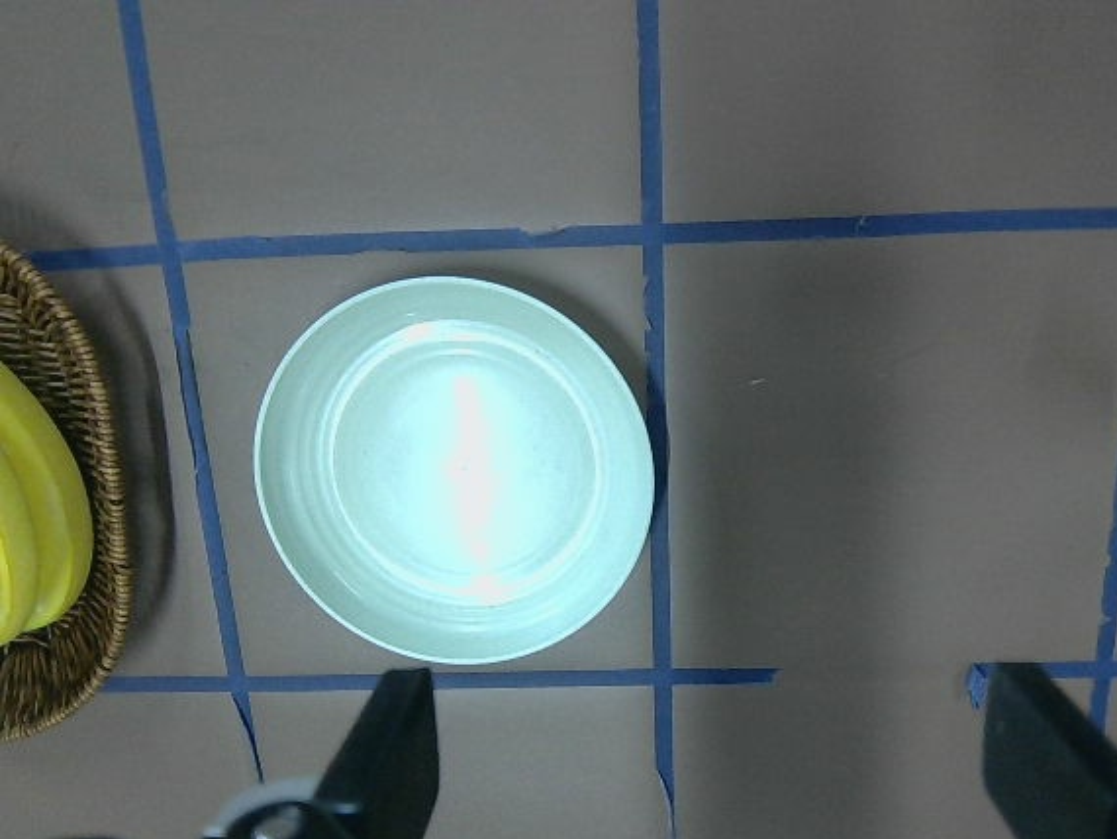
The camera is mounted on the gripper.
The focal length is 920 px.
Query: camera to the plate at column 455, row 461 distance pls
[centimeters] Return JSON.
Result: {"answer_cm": 47.1}
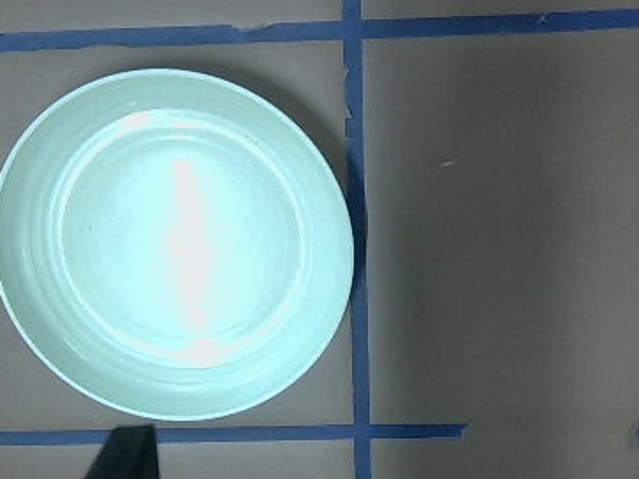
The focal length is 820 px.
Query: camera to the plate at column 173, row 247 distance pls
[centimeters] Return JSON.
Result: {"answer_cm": 46.7}
